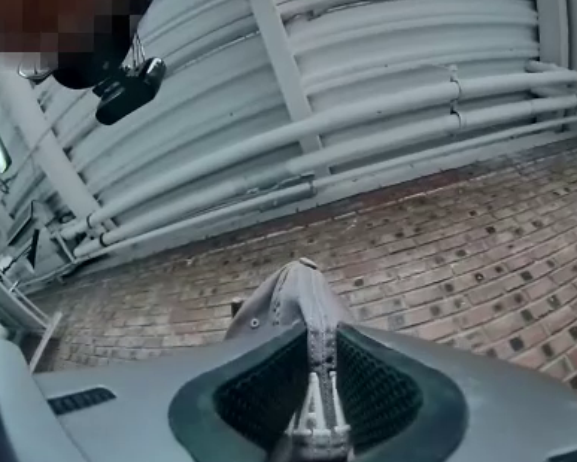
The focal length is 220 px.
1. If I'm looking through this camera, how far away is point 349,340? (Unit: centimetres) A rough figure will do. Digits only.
9
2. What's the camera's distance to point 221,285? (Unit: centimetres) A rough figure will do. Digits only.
103
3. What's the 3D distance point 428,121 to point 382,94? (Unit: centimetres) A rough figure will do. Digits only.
39
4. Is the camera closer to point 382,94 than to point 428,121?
no
